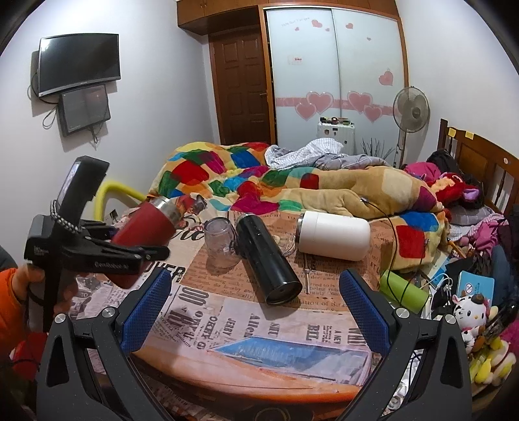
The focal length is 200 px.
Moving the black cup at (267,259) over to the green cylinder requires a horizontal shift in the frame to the right.
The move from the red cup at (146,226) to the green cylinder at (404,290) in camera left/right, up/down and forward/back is 52.4 centimeters right, 18.4 centimeters down and 17.4 centimeters forward.
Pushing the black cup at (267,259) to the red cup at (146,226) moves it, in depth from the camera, closer
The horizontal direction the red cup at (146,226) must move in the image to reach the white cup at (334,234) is right.
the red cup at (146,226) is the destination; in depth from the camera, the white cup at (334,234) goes closer
